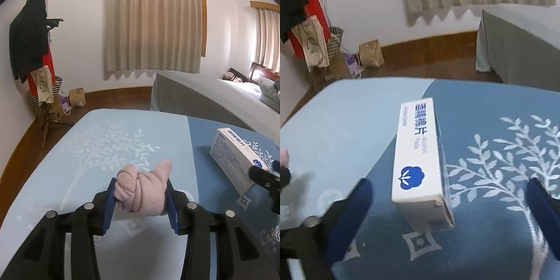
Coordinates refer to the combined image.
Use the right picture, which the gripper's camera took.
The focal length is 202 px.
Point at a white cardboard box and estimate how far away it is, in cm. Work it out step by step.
Pixel: (418, 160)
Opposite edges: (393, 171), (441, 163)
Size in the image = √((441 − 393)² + (171 − 163)²) = 49 px
Actual size ≈ 3.2 cm
Distance = focal length × actual size ÷ size in the image = 202 × 3.2 ÷ 49 = 13.2 cm
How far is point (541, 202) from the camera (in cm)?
8.7
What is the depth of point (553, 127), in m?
0.212
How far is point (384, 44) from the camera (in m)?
1.817
